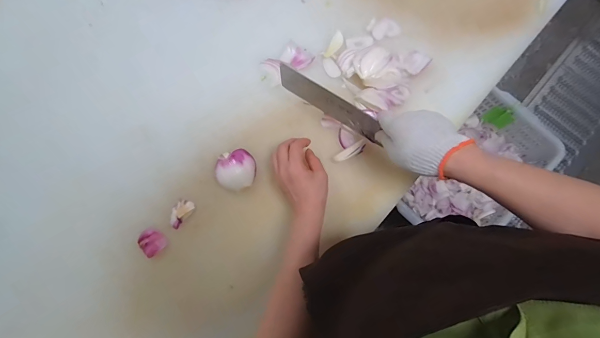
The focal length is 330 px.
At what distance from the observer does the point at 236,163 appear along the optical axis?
51.3 centimetres

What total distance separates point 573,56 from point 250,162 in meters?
1.502

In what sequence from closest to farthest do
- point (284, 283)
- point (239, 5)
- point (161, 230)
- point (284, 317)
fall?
point (284, 317) < point (284, 283) < point (161, 230) < point (239, 5)

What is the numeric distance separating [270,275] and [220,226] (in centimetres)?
11.4

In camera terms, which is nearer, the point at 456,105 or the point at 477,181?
the point at 477,181

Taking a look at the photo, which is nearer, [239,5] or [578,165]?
[239,5]

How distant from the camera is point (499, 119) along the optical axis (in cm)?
95.3

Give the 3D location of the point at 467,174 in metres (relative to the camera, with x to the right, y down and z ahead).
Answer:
(0.197, 0.007, 0.383)

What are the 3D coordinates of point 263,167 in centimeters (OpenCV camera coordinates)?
(-6.1, -0.2, 54.0)

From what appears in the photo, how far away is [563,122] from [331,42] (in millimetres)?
1272

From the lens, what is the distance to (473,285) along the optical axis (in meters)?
0.214

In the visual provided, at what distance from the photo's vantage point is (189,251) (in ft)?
1.739

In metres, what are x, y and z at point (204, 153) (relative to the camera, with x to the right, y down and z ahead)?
(-0.161, -0.027, 0.550)

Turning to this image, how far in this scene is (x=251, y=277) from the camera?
51.3 cm

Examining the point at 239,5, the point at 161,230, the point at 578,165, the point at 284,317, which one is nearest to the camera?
the point at 284,317

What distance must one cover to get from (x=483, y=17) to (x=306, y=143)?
39.8 cm

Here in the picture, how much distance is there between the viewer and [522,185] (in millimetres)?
357

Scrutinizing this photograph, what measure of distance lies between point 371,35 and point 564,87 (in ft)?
4.023

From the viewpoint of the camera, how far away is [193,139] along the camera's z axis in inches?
21.82

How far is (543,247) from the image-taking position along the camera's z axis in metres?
0.259

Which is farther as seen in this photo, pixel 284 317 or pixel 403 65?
pixel 403 65

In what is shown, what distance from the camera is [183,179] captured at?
0.548 m

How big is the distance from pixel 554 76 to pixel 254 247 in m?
1.458
